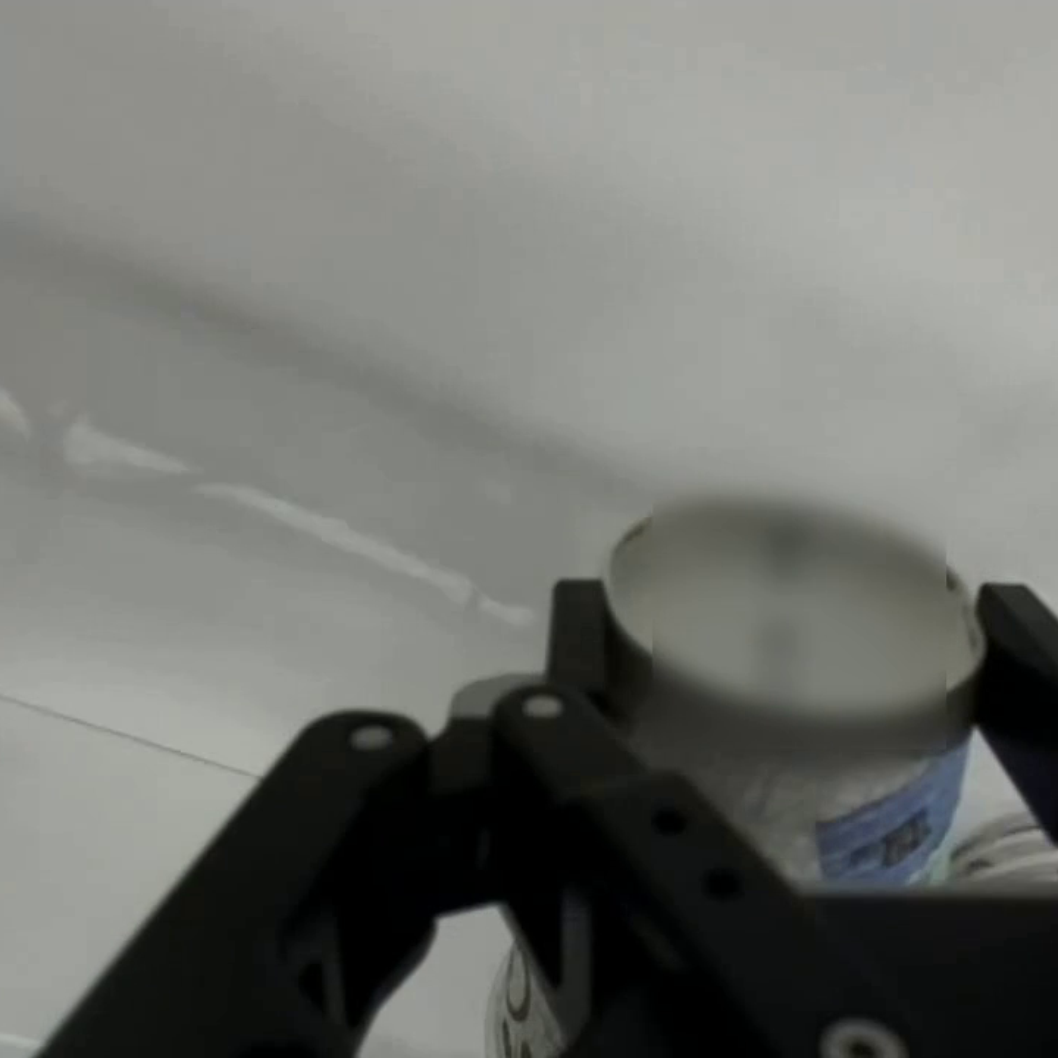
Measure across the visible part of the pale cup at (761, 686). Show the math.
Physical size ≈ 4.9 cm
Edges: (636, 667), (971, 720)
Size in pixels = √((971 − 636)² + (720 − 667)²) = 339 px
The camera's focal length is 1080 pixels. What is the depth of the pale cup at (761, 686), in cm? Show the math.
Depth = focal length × physical size / size in pixels = 1080 × 4.9 / 339 = 15.6 cm
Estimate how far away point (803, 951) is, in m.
0.077
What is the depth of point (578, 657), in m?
0.138
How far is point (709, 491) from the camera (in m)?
0.294
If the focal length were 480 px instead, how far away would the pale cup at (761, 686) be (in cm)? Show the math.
Depth = focal length × physical size / size in pixels = 480 × 4.9 / 339 = 6.9 cm
